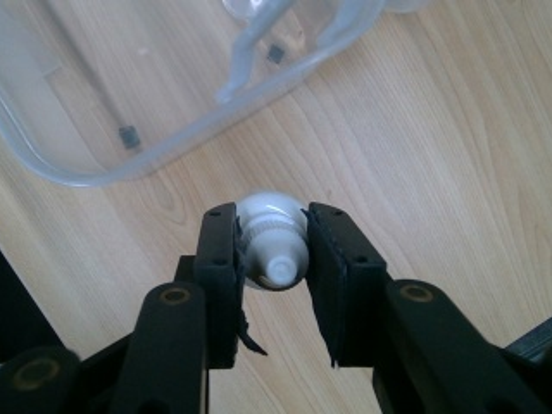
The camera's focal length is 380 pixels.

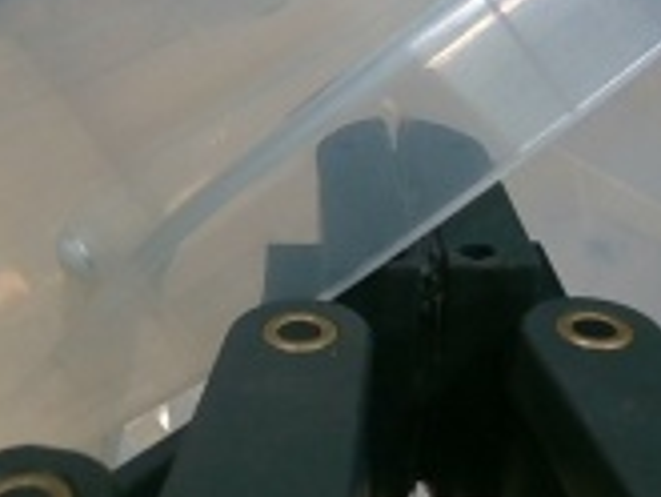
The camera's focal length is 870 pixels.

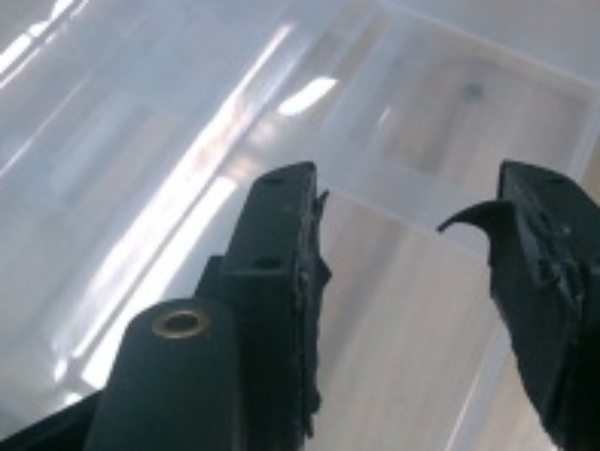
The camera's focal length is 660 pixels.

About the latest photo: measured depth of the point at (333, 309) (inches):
12
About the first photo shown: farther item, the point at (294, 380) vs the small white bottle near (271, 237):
point at (294, 380)
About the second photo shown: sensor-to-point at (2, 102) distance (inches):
7
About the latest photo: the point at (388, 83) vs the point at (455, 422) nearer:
point at (455, 422)
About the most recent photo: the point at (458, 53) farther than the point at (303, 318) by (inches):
12
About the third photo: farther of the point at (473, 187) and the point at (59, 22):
point at (59, 22)
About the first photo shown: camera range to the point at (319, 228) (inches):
4
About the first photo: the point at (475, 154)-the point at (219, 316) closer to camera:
point at (219, 316)
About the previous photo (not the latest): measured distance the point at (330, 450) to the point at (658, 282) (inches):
14
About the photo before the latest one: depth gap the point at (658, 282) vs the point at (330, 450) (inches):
13
